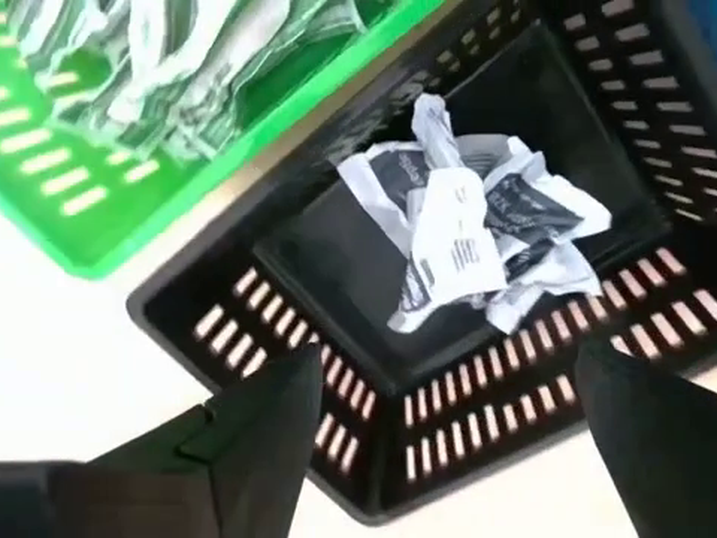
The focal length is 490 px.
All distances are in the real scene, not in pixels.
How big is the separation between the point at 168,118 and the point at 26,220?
0.146 ft

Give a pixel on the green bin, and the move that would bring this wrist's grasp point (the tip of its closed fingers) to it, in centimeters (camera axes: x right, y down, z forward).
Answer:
(56, 195), offset (-10.3, -4.1, 3.2)

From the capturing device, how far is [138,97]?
0.443 ft

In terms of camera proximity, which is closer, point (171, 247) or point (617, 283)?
point (617, 283)

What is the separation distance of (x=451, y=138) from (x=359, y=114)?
43mm

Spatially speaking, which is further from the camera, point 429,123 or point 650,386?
point 429,123

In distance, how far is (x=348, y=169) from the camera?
15.7 cm

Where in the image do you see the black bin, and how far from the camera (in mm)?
[698,238], 142 mm

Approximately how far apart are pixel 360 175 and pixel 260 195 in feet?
0.147

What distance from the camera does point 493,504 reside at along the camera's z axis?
22.7 cm

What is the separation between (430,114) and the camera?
14.2 cm

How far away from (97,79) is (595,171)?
0.499 ft

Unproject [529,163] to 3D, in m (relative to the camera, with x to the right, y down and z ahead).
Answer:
(0.050, -0.031, 0.138)

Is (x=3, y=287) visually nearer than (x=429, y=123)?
No

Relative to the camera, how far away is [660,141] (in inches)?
4.94

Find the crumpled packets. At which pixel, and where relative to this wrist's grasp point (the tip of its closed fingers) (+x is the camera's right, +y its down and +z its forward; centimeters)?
(472, 232), offset (1.2, -3.1, 2.7)

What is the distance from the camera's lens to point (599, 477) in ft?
0.680

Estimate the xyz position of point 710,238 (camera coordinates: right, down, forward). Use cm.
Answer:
(10.6, -0.9, 13.6)

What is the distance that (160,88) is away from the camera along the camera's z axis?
0.135m

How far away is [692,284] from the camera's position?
0.448 ft
